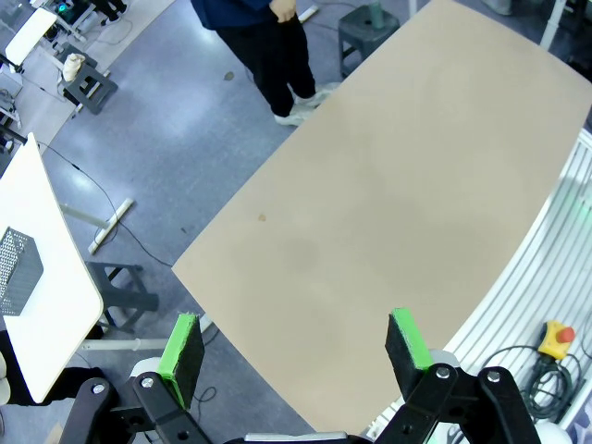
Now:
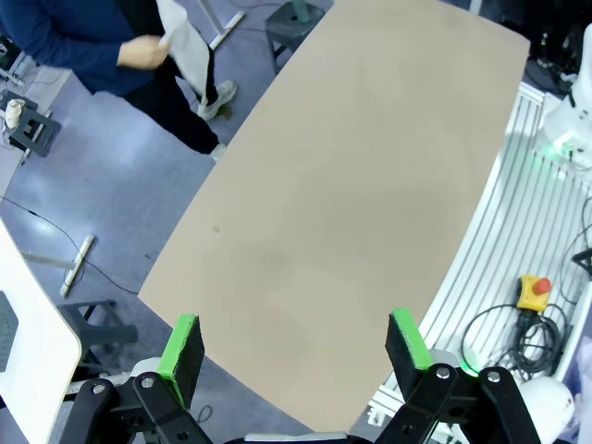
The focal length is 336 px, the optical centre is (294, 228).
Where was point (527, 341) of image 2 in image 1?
[540, 386]
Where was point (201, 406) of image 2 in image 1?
[206, 386]
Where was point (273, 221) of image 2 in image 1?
[320, 220]
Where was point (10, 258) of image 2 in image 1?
[47, 207]
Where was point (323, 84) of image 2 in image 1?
[391, 94]
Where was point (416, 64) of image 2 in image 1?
[485, 91]
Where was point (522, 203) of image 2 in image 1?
[562, 248]
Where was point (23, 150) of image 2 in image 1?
[76, 104]
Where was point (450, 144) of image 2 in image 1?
[505, 177]
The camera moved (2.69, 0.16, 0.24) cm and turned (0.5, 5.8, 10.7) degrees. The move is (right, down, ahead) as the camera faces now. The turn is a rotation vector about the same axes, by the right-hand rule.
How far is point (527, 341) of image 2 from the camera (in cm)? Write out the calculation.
Match in image 1: (540, 386)
Lens distortion: too large to triangulate
Estimated depth: about 67.8 cm
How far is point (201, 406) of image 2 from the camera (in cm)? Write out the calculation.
Match in image 1: (206, 386)
Lens distortion: too large to triangulate
Estimated depth: about 156.2 cm
